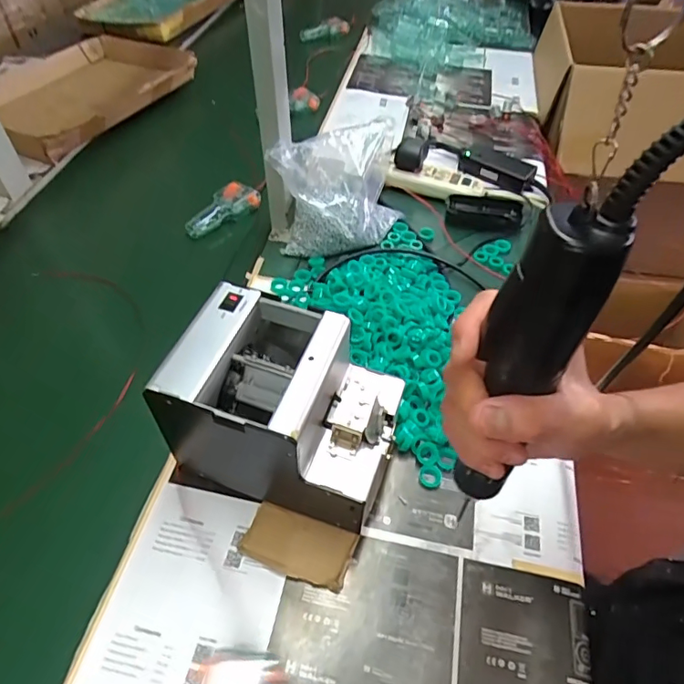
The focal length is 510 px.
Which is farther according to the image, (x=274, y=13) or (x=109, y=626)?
(x=274, y=13)

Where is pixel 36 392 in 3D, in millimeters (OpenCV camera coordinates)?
(-480, 79, 803)

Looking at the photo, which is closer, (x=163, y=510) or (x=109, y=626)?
(x=109, y=626)

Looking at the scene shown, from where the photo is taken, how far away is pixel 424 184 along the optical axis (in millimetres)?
773

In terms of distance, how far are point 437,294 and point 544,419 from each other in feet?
1.308

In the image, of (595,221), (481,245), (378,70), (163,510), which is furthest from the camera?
(378,70)

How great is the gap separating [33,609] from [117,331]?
1.428 ft

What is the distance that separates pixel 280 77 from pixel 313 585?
52.6cm

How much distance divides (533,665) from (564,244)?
36.8 cm

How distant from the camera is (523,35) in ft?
3.789

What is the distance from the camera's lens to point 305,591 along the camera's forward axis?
43.3 centimetres

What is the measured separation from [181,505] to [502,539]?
297 millimetres

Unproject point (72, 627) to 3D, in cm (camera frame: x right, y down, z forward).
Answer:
(-41.0, 43.4, 77.8)

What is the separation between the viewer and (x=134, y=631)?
1.341 ft

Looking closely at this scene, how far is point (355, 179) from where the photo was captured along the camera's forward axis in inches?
27.28

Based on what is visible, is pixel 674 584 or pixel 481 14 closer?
pixel 674 584

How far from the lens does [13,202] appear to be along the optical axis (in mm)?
762

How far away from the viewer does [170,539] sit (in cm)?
45.4

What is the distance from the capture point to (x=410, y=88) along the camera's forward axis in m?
1.014

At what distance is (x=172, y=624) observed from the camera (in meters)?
0.414

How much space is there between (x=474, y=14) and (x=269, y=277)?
88.6 centimetres

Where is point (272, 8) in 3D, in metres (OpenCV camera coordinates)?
(-0.070, -0.333, 0.511)

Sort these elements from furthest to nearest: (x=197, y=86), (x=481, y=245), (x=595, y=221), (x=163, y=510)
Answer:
(x=197, y=86)
(x=481, y=245)
(x=163, y=510)
(x=595, y=221)
